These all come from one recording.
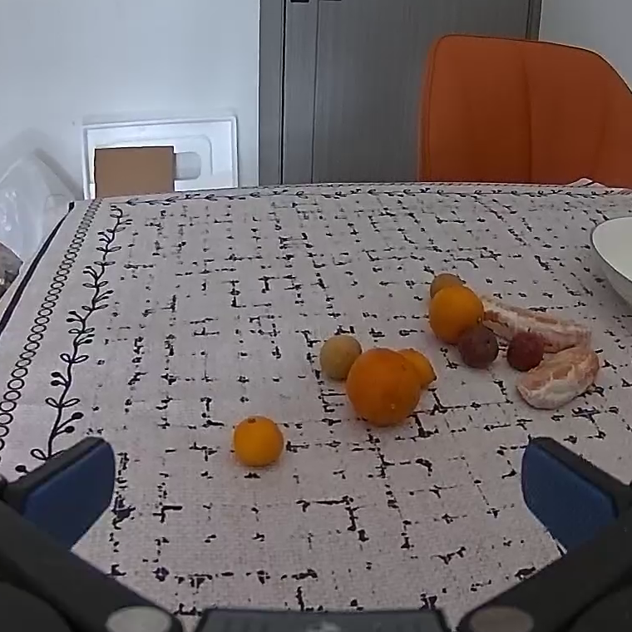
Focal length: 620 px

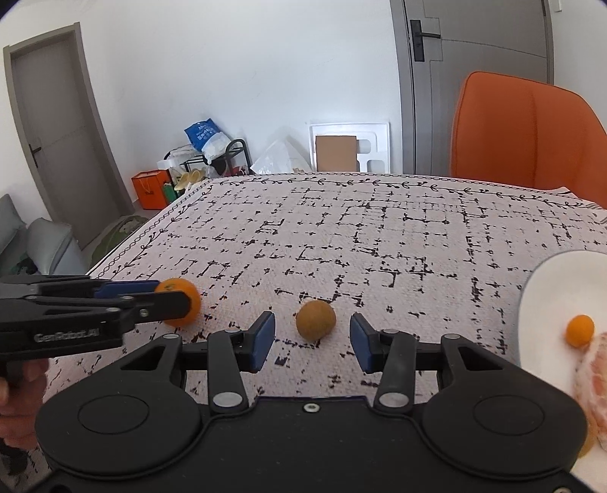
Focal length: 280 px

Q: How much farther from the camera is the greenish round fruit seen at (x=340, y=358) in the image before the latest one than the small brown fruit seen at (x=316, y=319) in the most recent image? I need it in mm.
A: 188 mm.
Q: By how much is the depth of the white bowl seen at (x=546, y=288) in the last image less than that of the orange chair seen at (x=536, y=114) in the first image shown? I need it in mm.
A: 845 mm.
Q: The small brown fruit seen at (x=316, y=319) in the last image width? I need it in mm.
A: 28 mm.
